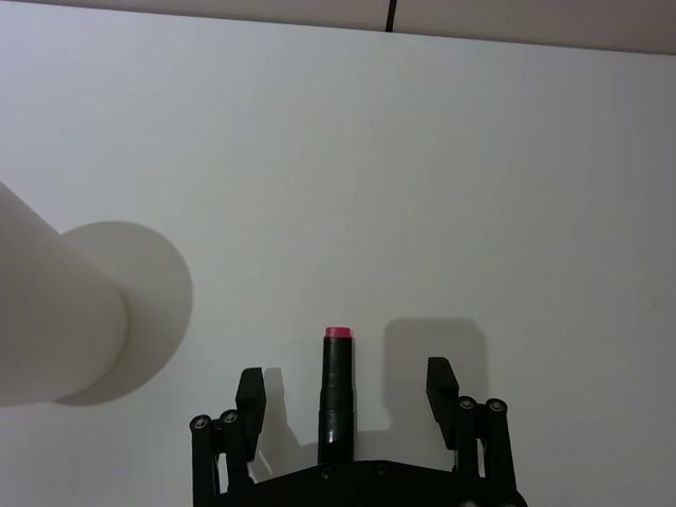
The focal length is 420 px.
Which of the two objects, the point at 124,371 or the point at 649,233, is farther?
the point at 649,233

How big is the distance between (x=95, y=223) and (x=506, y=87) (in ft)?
0.91

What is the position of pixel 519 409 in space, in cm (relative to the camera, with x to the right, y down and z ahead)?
(9.3, 7.9, 21.0)

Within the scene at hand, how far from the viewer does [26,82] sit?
27.0 centimetres

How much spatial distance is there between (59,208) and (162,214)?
0.06 m

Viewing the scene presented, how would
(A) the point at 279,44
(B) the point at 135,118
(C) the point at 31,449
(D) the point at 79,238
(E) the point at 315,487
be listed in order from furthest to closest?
(A) the point at 279,44, (B) the point at 135,118, (D) the point at 79,238, (C) the point at 31,449, (E) the point at 315,487

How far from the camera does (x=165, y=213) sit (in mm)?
241

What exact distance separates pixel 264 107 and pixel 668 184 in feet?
0.85

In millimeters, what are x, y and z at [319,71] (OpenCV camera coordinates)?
(-11, -125, 283)

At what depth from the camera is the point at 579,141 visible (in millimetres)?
269

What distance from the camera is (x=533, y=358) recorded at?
8.62 inches

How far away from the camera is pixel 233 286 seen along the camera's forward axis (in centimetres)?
22.8

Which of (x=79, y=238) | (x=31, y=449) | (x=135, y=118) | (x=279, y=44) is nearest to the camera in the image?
(x=31, y=449)

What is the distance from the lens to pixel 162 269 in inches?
9.05

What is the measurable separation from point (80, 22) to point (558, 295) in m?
0.36

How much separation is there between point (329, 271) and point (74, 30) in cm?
24.9

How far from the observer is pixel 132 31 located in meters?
0.29

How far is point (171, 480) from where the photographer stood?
0.20 meters

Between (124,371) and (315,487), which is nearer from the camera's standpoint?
(315,487)

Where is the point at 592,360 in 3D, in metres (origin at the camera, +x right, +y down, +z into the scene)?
(0.136, 0.057, 0.219)

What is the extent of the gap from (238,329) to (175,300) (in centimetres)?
3.8

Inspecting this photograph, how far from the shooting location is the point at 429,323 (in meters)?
0.22

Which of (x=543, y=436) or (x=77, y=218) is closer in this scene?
(x=543, y=436)
